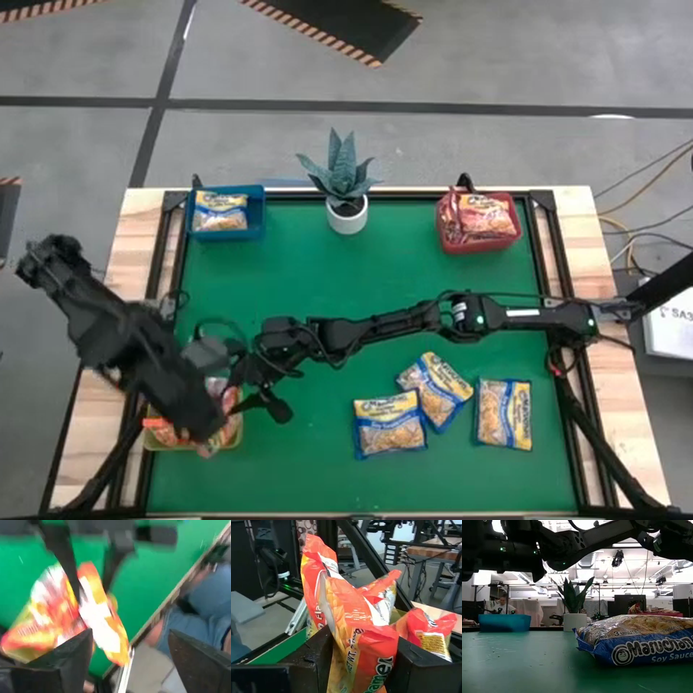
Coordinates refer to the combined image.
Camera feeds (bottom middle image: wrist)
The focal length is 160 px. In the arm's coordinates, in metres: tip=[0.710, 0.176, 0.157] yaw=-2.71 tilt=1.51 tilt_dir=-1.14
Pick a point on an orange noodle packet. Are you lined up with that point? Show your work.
Orange noodle packet: pixel (352, 616)
Spot straight below the gripper: (356, 633)
Offset right in the image ≈ -0.006 m
Offset up in the image ≈ -0.023 m, after correcting for the viewing angle (in raw pixels, the point is above the landing spot)
Image right, in the arm's axes = (cos(yaw), sin(yaw)) = (cos(-2.71), sin(-2.71)) = (-0.908, -0.418)
Image up, in the arm's axes = (-sin(yaw), cos(yaw)) = (0.418, -0.908)
Move = offset right * image right + offset up * image up = -0.006 * (-0.908, -0.418) + (-0.023) * (0.418, -0.908) = (-0.004, 0.023) m
Goal = tip + move = (0.710, 0.176) + (-0.004, 0.023) = (0.706, 0.199) m
Length of the move = sqrt((-0.004)^2 + 0.023^2) = 0.023 m
Lined up (within 0.02 m)? 0.023 >= 0.02, so no
